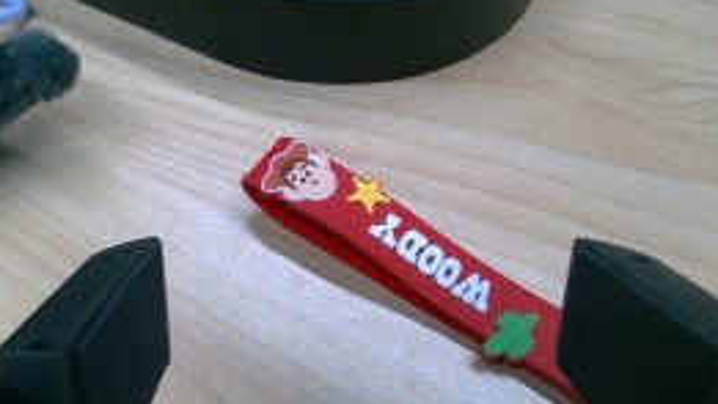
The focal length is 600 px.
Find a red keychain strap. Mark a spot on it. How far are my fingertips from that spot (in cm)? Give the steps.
Where the fingertips would meet: pixel (362, 290), depth ≈ 11.2 cm
Red keychain strap: pixel (334, 207), depth ≈ 14.1 cm
Ahead = object depth − fingertip depth = 14.1 − 11.2 = 2.9 cm
Right of the fingertips ≈ -0.4 cm
Down from the fingertips ≈ -1.8 cm
Total distance = √(ahead² + right² + down²) = √(2.9² + (-0.4)² + (-1.8)²) = 3.4 cm
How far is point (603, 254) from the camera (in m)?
0.090
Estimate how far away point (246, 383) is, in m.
0.134
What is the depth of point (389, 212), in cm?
14.3
